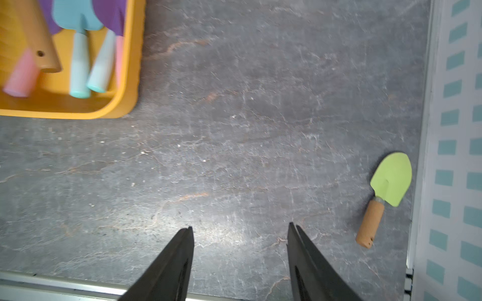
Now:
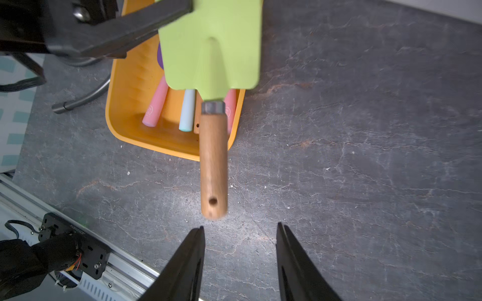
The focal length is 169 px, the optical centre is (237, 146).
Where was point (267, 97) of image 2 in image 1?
[168, 56]
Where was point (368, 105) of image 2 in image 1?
[257, 57]
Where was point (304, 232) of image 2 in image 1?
[222, 180]
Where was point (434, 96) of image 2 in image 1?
[302, 46]
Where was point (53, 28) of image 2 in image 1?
moved
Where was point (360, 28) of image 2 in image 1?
out of view
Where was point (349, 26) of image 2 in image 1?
out of view
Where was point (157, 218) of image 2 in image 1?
[50, 212]
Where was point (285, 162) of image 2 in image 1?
[194, 117]
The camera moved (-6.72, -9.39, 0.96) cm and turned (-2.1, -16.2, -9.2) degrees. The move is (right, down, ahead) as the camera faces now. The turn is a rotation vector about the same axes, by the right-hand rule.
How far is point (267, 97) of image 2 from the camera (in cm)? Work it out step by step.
Same point in image 1: (168, 56)
Lens distortion: small, but non-square pixels can throw off triangulation
Depth: about 32.0 cm
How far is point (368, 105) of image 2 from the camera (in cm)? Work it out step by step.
Same point in image 1: (257, 57)
Lens distortion: small, but non-square pixels can throw off triangulation
Depth: about 28.5 cm
